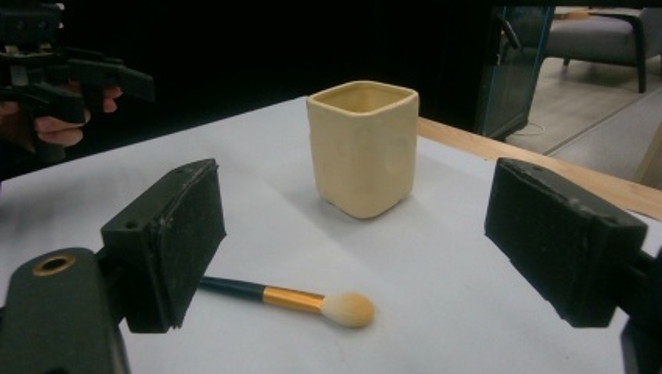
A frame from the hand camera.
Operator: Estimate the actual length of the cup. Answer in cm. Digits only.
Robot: 14.1
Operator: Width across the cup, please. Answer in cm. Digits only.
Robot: 9.9
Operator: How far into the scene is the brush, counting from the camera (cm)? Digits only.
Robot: 24.1
